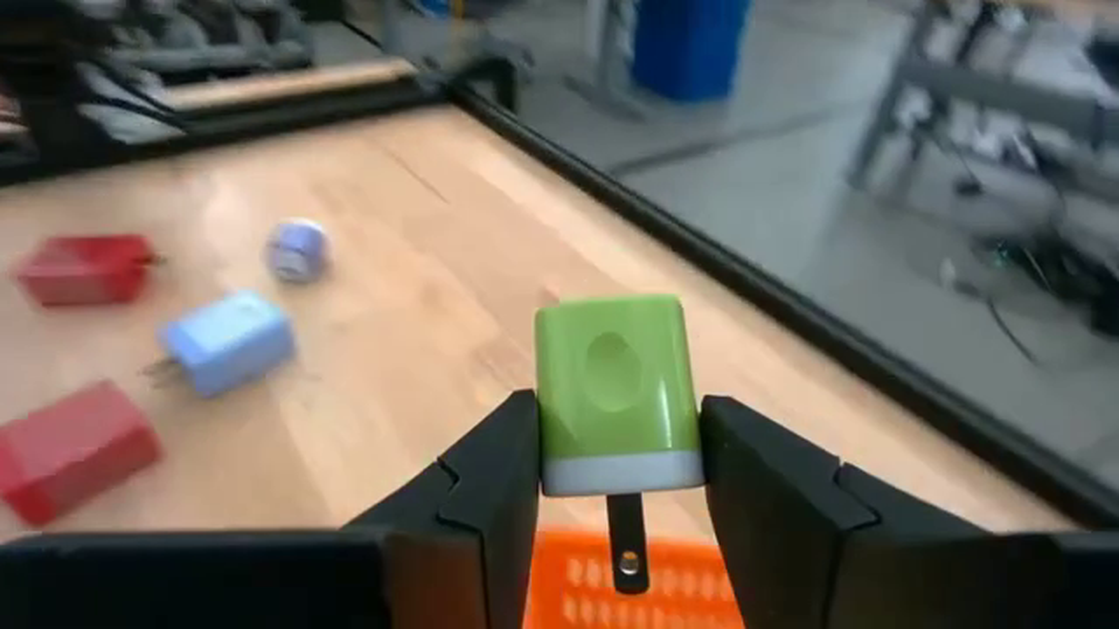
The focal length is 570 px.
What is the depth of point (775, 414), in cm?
32.7
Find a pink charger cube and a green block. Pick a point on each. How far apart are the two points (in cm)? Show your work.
Pink charger cube: pixel (79, 444), depth ≈ 25.1 cm
Green block: pixel (619, 428), depth ≈ 9.6 cm
Gap across the image ≈ 22.9 cm
Depth gap = 25.1 − 9.6 = 15.5 cm
Distance = √(gap across the image² + depth gap²) = √(22.9² + 15.5²) = 27.7 cm
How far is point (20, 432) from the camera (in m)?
0.253
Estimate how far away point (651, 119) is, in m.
3.054
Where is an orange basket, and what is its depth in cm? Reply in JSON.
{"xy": [577, 601], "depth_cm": 20.9}
